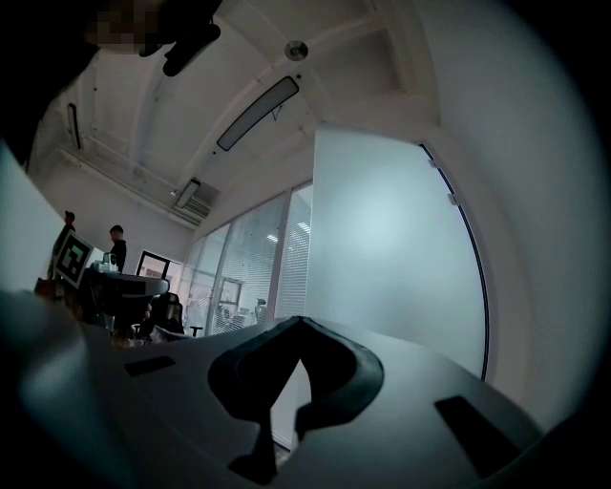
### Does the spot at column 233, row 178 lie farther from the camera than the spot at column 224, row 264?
yes

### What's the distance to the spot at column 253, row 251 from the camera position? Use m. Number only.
1.50

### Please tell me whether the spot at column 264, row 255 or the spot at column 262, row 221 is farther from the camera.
spot at column 262, row 221

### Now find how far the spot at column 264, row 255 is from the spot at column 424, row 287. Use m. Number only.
1.25

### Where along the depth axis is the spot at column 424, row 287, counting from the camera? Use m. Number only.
0.43

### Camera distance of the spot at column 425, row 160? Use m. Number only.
0.77

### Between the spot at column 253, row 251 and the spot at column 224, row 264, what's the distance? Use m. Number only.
0.63

